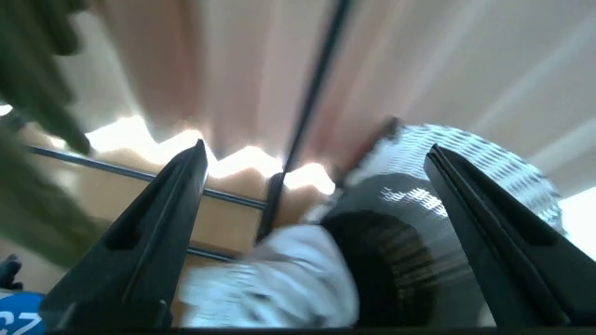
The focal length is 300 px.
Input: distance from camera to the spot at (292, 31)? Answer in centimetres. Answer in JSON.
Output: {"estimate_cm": 55.1}
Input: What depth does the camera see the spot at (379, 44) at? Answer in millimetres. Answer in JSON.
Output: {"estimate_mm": 579}
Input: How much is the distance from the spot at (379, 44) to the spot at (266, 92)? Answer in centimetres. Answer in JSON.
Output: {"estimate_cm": 26.3}
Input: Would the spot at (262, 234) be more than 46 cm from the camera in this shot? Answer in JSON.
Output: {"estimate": true}
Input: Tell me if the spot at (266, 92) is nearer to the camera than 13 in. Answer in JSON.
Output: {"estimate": false}
